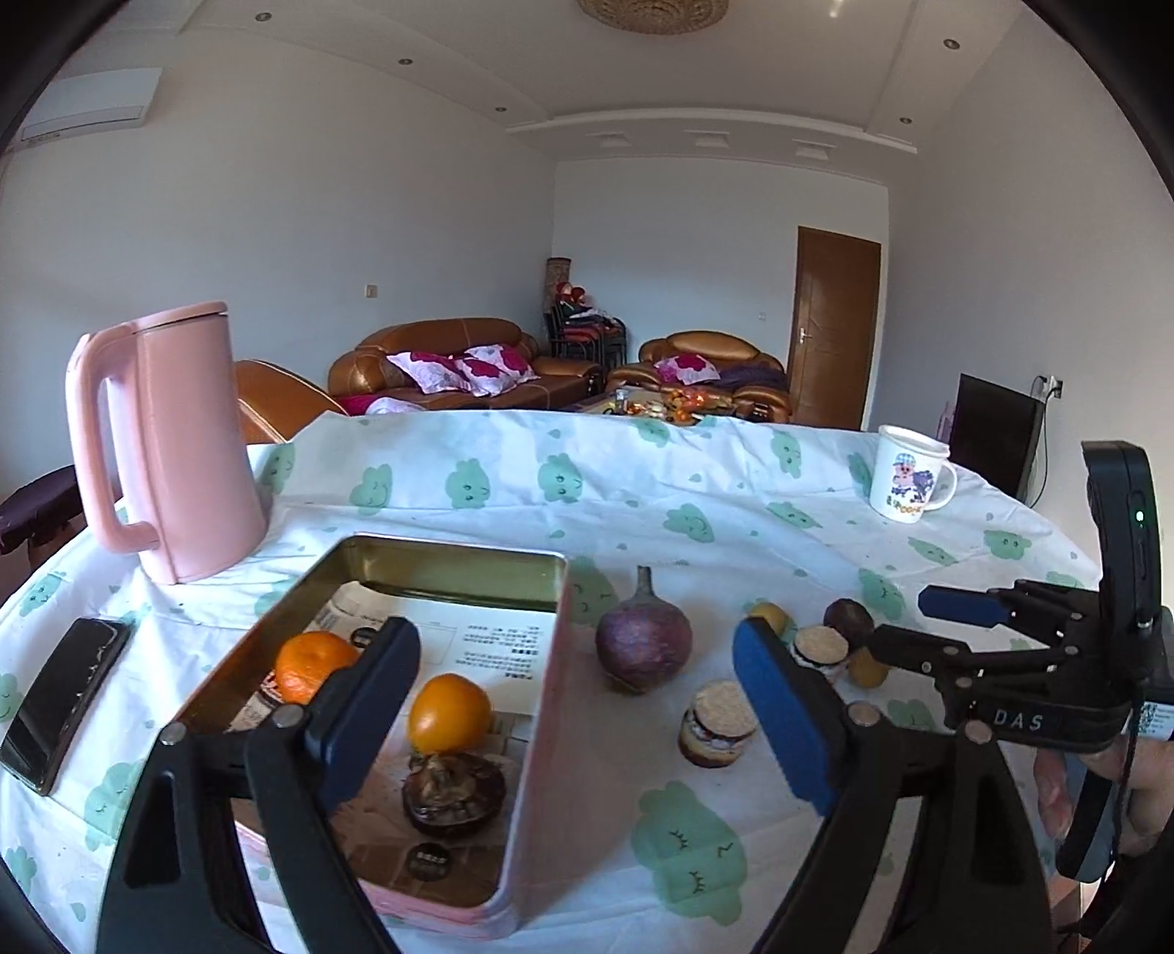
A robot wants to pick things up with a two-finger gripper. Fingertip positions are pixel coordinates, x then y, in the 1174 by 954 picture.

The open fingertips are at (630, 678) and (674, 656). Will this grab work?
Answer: No

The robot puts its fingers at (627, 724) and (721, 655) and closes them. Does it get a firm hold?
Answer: No

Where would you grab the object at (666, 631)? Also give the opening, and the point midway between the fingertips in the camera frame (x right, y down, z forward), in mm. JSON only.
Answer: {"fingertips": [[602, 602], [706, 677]], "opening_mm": 76, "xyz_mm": [40, 71, 224]}

